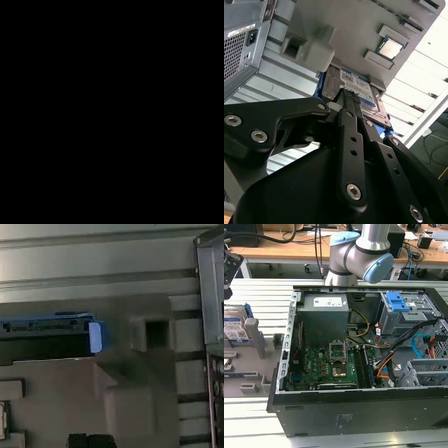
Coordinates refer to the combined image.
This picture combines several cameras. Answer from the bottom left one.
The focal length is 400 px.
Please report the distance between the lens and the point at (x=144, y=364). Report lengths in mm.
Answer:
384 millimeters.
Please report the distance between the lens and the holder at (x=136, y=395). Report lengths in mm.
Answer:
383 millimeters.
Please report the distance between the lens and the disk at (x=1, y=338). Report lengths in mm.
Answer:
217 millimeters.
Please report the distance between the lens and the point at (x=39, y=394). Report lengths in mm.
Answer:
368 millimeters.
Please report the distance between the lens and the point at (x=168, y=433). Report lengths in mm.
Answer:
390 millimeters.
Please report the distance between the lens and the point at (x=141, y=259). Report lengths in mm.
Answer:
385 millimeters.
